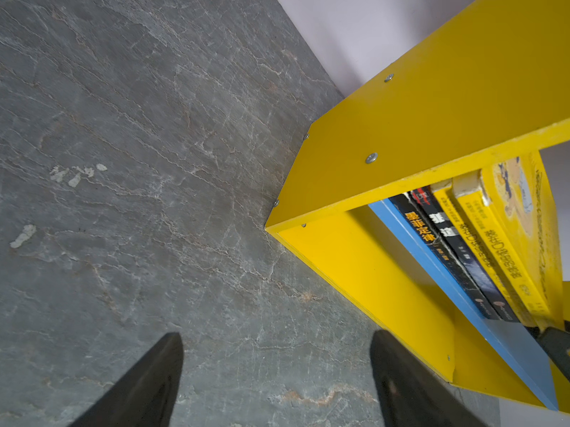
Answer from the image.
Query: Guess how far the spot at pixel (x=517, y=394) is from the lens. No need to be exact.
Result: Around 0.42 metres.
Query: Judging from the image, how far is the spot at pixel (x=88, y=53) from the spot at pixel (x=517, y=394)? No need to be exact.
Result: Around 0.74 metres.
Query: the depth at the spot at pixel (x=269, y=82)? No need to be exact.
Result: Around 0.36 metres.
Query: Please determine whether the spot at pixel (x=360, y=309) is closer to the camera than the spot at pixel (x=88, y=53).
Result: No.
Query: How far is the spot at pixel (x=262, y=368) from where the picture was taken? No need to be exact.
Result: Around 0.25 metres.
